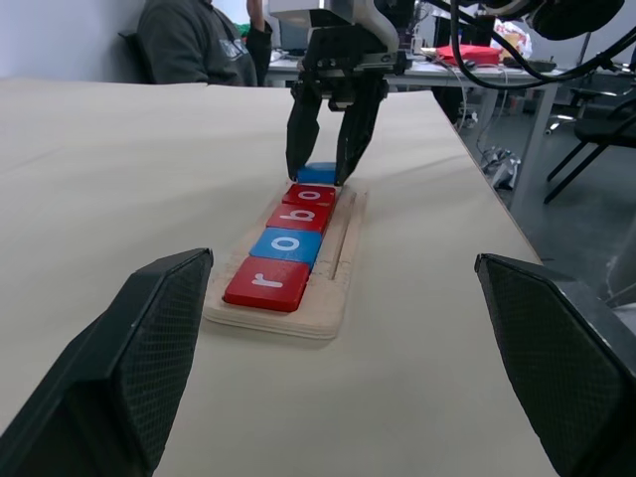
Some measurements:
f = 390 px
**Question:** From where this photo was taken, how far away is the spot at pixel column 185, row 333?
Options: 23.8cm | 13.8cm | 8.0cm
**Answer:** 8.0cm

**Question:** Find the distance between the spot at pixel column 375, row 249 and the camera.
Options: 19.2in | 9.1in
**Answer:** 9.1in

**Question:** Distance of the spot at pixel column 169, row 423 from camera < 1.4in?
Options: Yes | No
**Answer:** No

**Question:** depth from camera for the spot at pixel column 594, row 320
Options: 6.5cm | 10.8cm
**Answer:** 6.5cm

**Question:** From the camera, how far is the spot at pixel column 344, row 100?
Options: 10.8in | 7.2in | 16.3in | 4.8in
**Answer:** 10.8in

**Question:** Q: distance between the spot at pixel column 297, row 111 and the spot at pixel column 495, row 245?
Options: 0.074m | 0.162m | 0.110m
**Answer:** 0.162m

